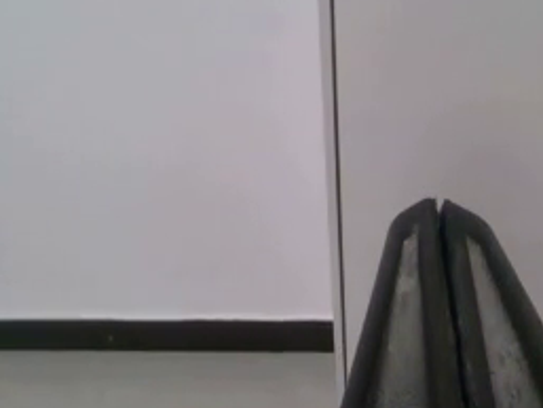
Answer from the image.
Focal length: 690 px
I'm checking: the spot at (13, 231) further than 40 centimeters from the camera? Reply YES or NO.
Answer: YES
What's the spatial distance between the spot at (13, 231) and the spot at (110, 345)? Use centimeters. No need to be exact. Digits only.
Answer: 22
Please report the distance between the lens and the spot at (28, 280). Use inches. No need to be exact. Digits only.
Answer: 40
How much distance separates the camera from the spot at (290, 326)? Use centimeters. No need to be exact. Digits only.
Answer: 101
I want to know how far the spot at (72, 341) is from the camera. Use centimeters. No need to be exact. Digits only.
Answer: 107
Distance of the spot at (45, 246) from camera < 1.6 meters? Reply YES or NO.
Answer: YES
